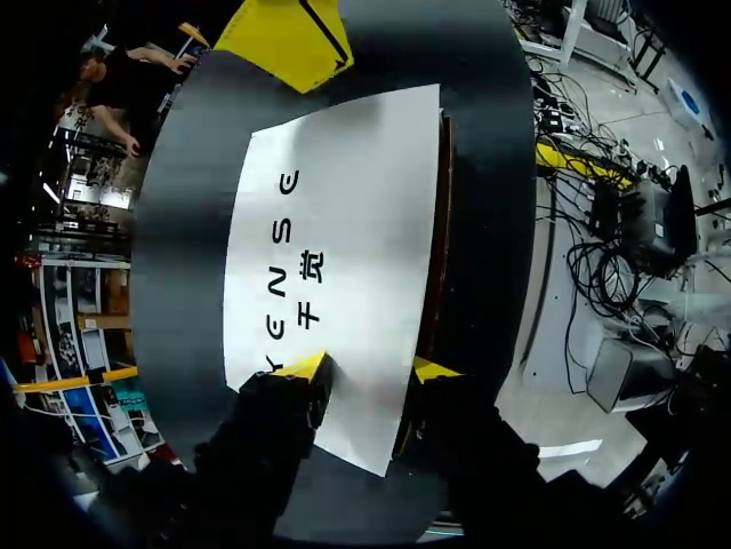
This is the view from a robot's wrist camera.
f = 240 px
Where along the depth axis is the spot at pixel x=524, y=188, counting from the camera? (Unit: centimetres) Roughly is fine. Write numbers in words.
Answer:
twelve centimetres
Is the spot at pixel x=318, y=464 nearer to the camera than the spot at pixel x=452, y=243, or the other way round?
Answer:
the spot at pixel x=452, y=243
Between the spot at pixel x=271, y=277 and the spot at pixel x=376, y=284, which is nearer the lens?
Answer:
the spot at pixel x=376, y=284
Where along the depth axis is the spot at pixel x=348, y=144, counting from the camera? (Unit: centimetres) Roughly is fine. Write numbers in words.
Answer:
eleven centimetres
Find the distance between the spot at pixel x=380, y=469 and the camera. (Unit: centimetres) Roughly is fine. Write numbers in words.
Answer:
nine centimetres
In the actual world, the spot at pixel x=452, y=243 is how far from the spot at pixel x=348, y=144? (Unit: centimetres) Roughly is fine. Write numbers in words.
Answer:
eight centimetres
